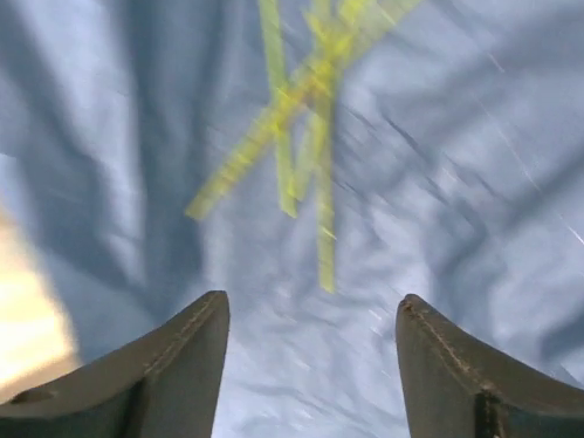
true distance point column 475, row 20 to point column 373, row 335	224 mm.
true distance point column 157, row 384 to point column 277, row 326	323 mm.
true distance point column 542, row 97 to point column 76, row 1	270 mm.
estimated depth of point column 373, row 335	372 mm.
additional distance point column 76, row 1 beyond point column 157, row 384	192 mm.
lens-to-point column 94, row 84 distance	291 mm.
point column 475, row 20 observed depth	308 mm.
